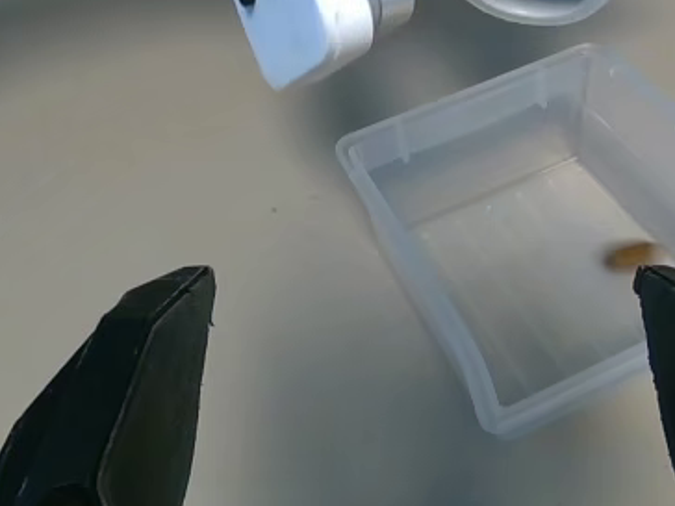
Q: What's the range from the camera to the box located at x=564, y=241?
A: Estimated at 10.3 in.
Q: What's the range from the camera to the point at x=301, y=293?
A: Estimated at 10.6 in.
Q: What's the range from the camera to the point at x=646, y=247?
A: Estimated at 10.0 in.
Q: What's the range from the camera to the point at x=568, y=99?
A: Estimated at 11.4 in.
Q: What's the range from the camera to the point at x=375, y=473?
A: Estimated at 8.6 in.
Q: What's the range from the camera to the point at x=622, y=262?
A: Estimated at 9.9 in.
